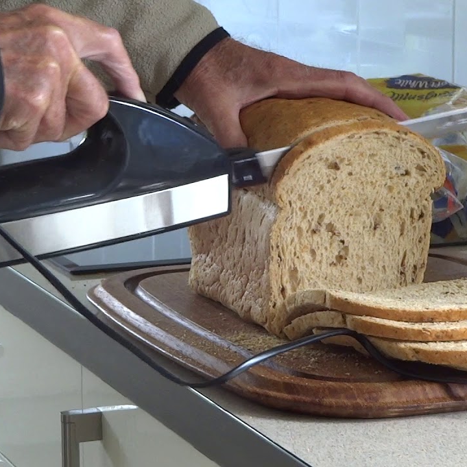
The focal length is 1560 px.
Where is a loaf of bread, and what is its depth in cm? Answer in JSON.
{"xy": [321, 210], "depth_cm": 101.8}
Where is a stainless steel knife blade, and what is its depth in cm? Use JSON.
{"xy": [416, 126], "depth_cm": 120.3}
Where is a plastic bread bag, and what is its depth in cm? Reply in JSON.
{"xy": [453, 145], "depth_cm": 130.1}
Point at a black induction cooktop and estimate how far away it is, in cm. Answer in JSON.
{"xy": [448, 233], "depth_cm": 124.1}
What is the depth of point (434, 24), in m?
1.483
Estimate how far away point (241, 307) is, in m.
1.026
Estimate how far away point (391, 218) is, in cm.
104.8
